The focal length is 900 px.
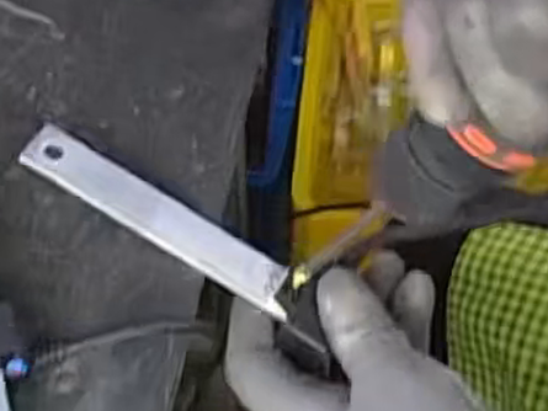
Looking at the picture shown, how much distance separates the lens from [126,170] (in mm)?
395

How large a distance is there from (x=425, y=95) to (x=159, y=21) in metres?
0.258

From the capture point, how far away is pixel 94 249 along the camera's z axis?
1.279 feet

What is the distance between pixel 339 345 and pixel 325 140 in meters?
0.998

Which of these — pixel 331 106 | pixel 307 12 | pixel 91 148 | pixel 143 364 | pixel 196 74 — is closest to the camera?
pixel 143 364

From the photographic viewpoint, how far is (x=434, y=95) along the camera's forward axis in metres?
0.224

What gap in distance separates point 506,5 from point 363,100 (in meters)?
1.153

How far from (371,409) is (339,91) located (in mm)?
1042

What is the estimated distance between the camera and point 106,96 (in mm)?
431

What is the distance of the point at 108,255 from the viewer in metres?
0.388

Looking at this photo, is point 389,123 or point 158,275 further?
point 389,123

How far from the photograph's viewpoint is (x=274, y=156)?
111.2cm

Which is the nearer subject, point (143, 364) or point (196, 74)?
point (143, 364)

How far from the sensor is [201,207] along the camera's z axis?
15.76 inches

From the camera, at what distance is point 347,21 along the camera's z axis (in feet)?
4.700

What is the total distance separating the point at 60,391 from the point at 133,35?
0.184 meters

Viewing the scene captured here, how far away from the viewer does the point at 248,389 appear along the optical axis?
0.361m

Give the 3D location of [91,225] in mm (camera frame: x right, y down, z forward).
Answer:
(-80, 9, 396)

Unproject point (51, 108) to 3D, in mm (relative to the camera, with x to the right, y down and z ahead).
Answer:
(-106, -46, 427)

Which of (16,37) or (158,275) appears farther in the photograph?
(16,37)

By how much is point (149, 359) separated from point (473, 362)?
1.066ft

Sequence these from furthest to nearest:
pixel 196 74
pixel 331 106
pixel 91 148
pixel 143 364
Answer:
pixel 331 106, pixel 196 74, pixel 91 148, pixel 143 364

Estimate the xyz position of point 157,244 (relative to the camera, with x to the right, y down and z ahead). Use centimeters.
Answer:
(-5.0, 1.6, 38.5)
